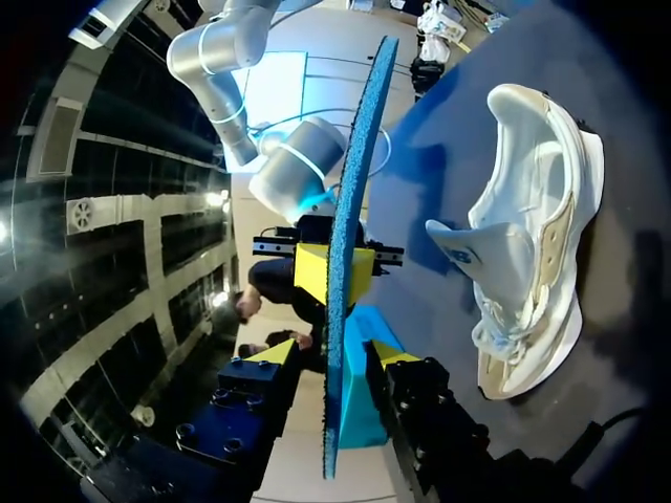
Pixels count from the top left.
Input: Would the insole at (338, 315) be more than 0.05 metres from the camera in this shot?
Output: Yes
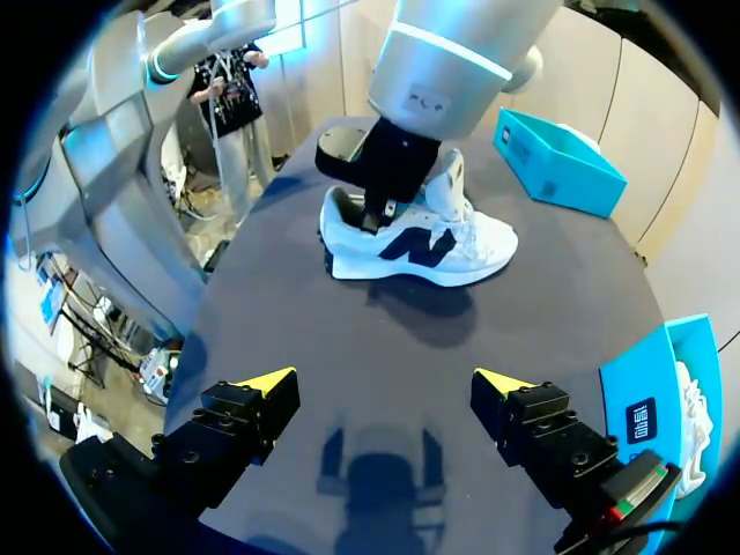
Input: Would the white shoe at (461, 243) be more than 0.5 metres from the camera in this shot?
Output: No
